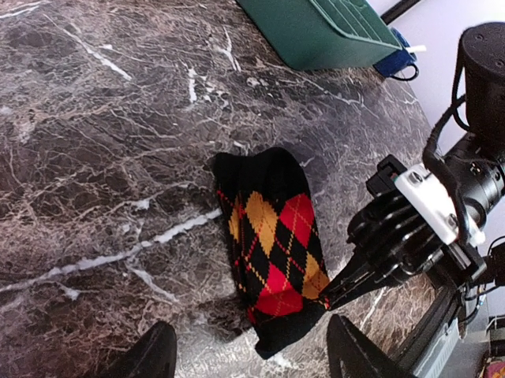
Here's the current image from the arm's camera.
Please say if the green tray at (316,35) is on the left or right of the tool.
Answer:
right
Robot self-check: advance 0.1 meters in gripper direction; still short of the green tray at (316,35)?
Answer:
Yes.
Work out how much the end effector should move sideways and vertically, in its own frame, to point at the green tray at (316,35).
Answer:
0.074 meters to the right and 0.134 meters up.
